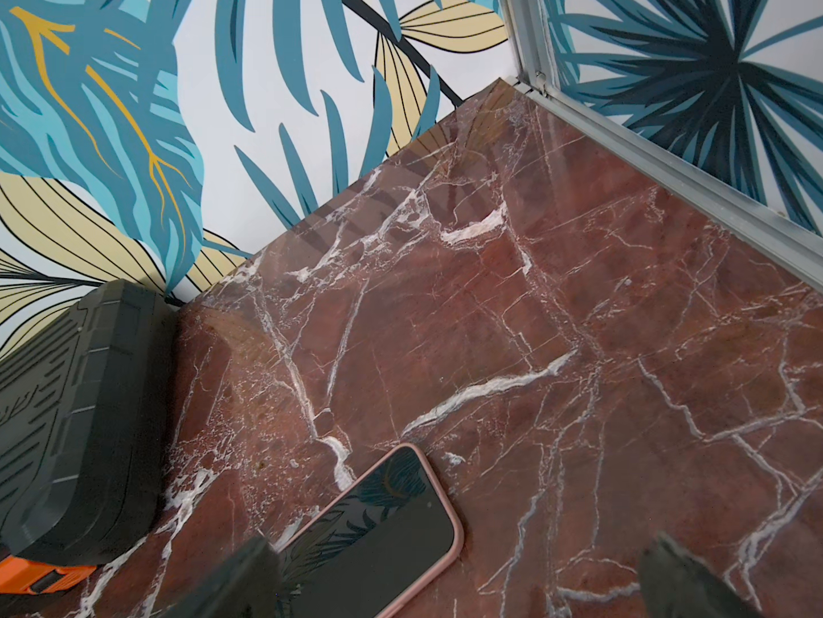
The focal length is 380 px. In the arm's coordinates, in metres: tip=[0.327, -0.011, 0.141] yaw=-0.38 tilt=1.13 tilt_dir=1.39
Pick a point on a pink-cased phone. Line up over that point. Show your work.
Pink-cased phone: at (445, 561)
Going straight down, the gripper lands at: (560, 596)
Error right in the picture ≈ -0.059 m
Error up in the picture ≈ 0.015 m
Picture right, in the arm's axes = (cos(yaw), sin(yaw)) = (cos(-0.38), sin(-0.38)) = (0.929, -0.371)
Picture up, in the arm's axes = (-sin(yaw), cos(yaw)) = (0.371, 0.929)
Move = error right × picture right + error up × picture up = -0.059 × (0.929, -0.371) + 0.015 × (0.371, 0.929) = (-0.049, 0.036) m
New position = tip + move = (0.327, -0.011) + (-0.049, 0.036) = (0.278, 0.025) m
Length of the move = √((-0.049)² + 0.036²) = 0.061 m
Lined up before moving (within 0.02 m)? 0.061 ≥ 0.02, so no
